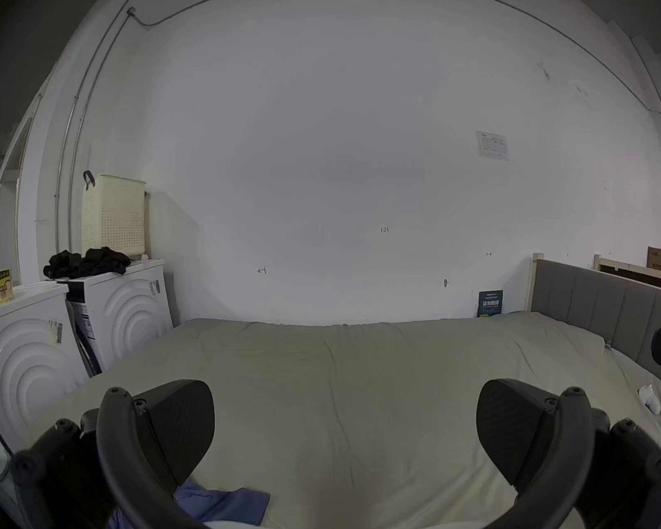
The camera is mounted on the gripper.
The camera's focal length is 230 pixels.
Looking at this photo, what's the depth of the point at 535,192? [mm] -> About 1031 mm
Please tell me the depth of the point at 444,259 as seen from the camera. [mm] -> About 1142 mm
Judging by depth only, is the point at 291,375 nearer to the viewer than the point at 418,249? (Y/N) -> Y
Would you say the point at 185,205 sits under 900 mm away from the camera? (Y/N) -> N
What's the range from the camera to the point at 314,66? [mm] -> About 1038 mm
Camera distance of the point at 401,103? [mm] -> About 1040 mm
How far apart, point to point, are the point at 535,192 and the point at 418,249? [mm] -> About 895 mm
